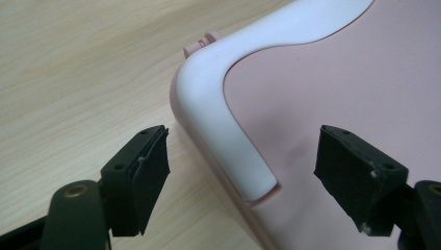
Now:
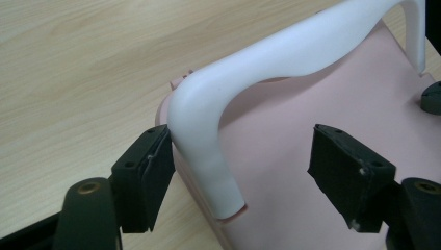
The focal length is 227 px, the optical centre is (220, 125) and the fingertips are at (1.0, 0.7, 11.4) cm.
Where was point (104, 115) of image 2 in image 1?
[108, 91]
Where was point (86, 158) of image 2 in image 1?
[92, 138]
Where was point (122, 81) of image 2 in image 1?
[125, 53]
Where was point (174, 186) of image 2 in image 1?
[187, 164]
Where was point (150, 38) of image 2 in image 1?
[152, 3]
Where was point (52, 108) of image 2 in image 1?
[51, 85]
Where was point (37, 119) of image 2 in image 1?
[36, 97]
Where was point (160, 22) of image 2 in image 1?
out of view
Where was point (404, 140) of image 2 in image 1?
out of view
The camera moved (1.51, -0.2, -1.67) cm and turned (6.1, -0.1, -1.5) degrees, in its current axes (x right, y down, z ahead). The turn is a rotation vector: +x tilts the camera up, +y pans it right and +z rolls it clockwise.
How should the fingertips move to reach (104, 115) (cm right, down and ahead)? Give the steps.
Same point in image 1: (108, 91)
Lens distortion: small
With the camera's turn undone = (108, 91) rotated by (-6.1, 0.1, 1.5) degrees = (110, 113)
Parallax in x = 110 - 104 = 6 px, too small to triangulate
Estimated depth ≈ 26.6 cm
Right of the camera = (x - centre x) * depth / focal length = (104 - 220) * 26.6 / 227 = -13.6 cm
Down from the camera = (y - centre y) * depth / focal length = (115 - 125) * 26.6 / 227 = -1.2 cm
From the fingertips = (right, down, depth) - fingertips = (-13.6, -1.2, 26.6) - (1.0, 0.7, 11.4) = (-14.6, -1.9, 15.2) cm
Would closing now pinch that exact spot? no
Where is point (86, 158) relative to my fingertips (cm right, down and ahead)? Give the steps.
Same point in image 1: (92, 138)
Lens distortion: small
With the camera's turn undone = (92, 138) rotated by (-6.1, 0.1, 1.5) degrees = (90, 159)
Parallax in x = 90 - 86 = 4 px, too small to triangulate
Estimated depth ≈ 25.0 cm
Right of the camera ≈ -14.9 cm
Down from the camera ≈ 3.7 cm
From the fingertips = (right, down, depth) - fingertips = (-14.9, 3.7, 25.0) - (1.0, 0.7, 11.4) = (-15.9, 3.0, 13.6) cm
Would closing now pinch that exact spot? no
